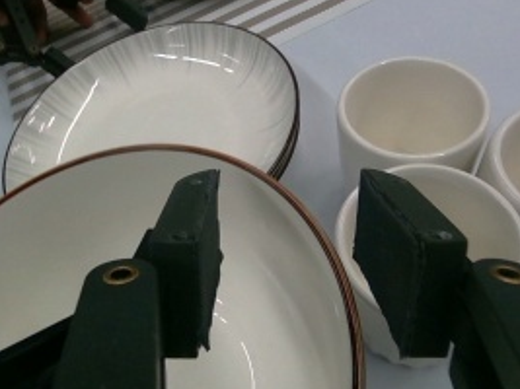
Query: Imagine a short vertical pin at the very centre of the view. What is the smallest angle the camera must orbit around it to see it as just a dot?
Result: 35 degrees
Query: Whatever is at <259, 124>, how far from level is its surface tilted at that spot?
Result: 20 degrees
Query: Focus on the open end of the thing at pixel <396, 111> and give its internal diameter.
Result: 5.7 cm
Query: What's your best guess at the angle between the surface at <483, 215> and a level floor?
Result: 72 degrees
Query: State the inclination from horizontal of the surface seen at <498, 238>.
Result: 74 degrees
